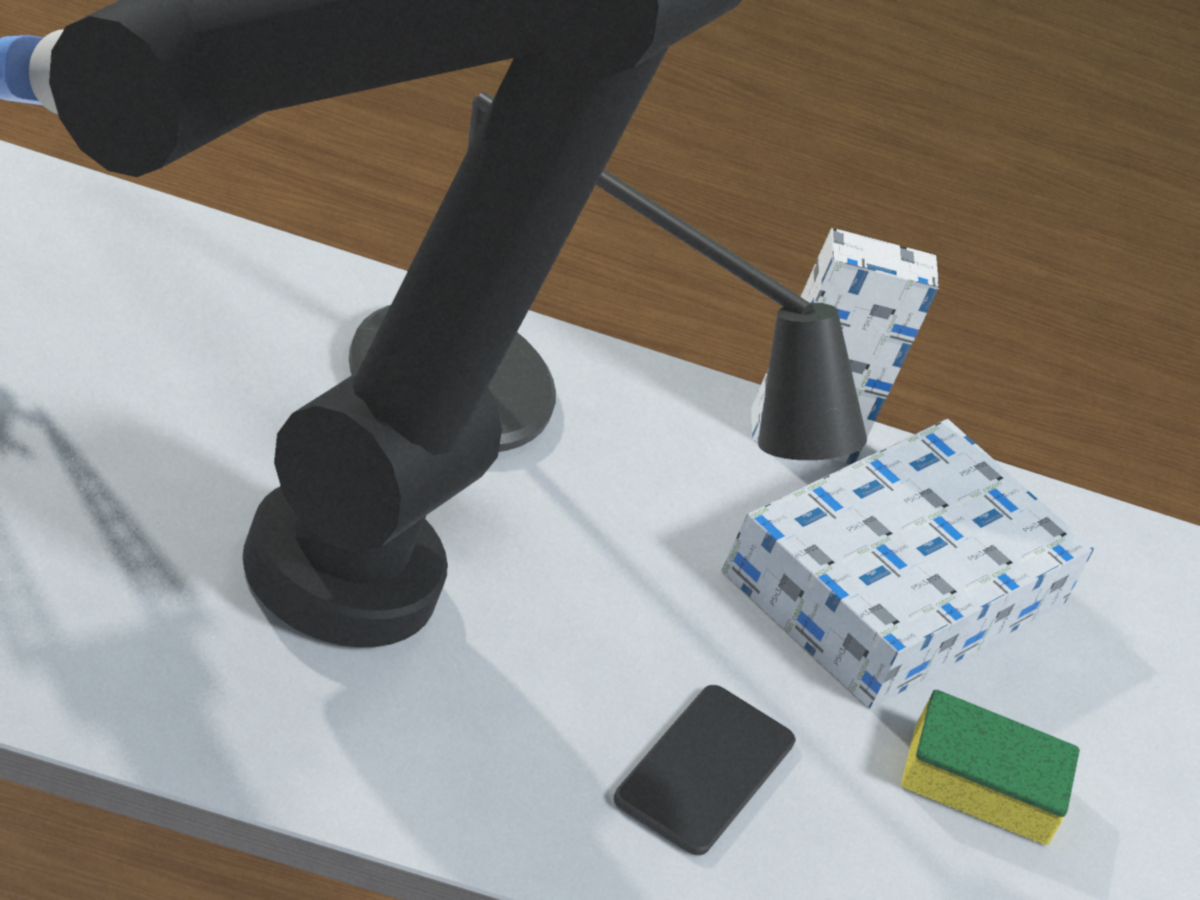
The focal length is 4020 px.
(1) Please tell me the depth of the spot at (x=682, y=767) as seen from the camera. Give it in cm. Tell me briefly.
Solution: About 266 cm from the camera.
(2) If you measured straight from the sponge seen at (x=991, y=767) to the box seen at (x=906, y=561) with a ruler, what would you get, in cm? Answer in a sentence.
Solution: My estimate is 18 cm.
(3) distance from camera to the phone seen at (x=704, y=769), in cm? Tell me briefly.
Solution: Approximately 267 cm.
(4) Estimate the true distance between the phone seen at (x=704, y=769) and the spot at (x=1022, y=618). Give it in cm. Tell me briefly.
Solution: 33 cm or so.
